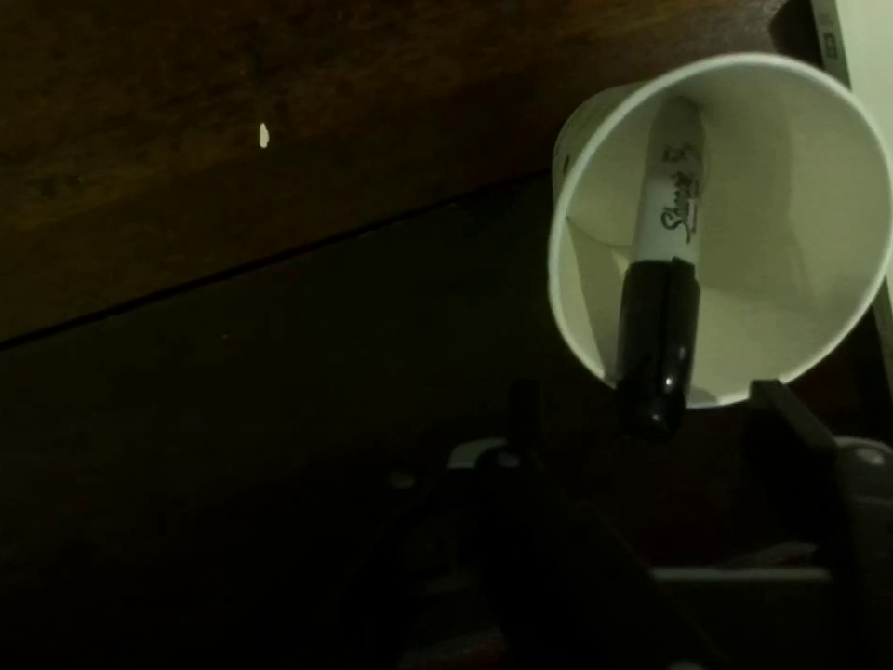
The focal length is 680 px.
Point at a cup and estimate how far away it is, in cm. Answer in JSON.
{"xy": [797, 217], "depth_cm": 19.9}
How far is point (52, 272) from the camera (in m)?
0.275
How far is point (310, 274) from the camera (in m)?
0.281
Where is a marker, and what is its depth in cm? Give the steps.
Position in the image: (660, 289)
Endpoints: (630, 265), (695, 271)
Apparent span = sqrt((695 - 630)^2 + (271 - 265)^2) = 65 px
Physical span ≈ 1.8 cm
Distance = focal length * physical span / apparent span = 680 * 1.8 / 65 = 18.8 cm
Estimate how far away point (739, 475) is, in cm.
33.9
